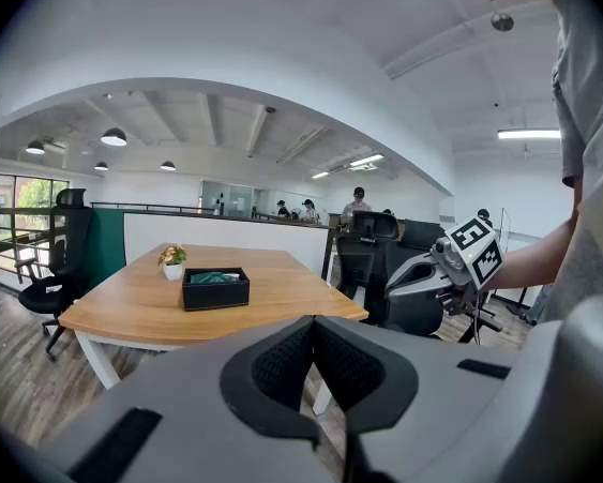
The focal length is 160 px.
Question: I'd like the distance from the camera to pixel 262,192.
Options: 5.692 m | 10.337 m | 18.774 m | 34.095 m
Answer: 5.692 m

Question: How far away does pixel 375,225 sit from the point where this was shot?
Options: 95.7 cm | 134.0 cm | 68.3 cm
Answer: 95.7 cm

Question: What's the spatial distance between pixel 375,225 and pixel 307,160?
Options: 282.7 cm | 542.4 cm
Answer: 542.4 cm

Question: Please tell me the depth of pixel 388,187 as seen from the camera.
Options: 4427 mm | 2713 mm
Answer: 4427 mm

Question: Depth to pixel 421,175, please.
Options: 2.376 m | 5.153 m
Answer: 2.376 m

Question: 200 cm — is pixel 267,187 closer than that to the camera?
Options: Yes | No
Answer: No

